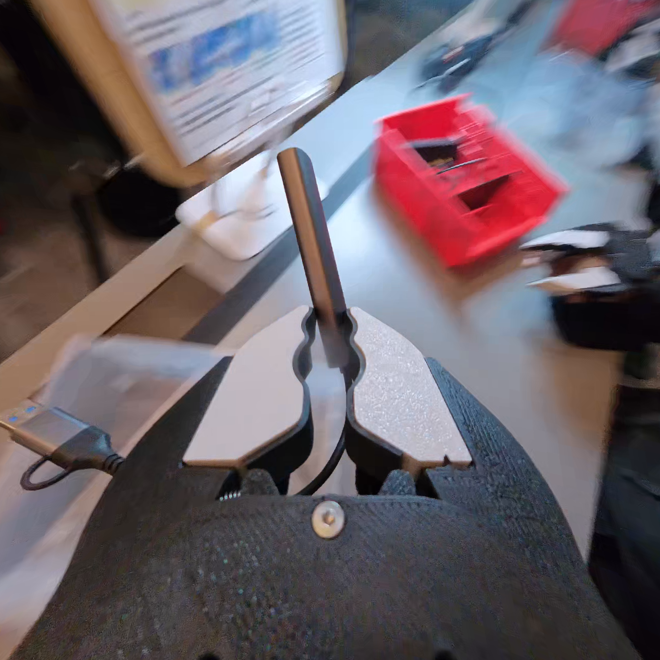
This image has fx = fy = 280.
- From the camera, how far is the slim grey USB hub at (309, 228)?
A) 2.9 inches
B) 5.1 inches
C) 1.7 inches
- B
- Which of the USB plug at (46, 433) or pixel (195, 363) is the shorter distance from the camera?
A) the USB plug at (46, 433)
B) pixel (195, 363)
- A
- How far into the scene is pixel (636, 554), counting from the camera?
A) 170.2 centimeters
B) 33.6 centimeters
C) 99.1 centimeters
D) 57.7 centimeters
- B
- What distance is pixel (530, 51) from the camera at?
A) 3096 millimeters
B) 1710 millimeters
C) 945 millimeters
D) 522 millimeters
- C
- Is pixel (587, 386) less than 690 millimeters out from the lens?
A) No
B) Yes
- B
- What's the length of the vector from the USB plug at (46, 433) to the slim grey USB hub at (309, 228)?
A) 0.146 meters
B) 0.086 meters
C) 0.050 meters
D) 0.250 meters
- D
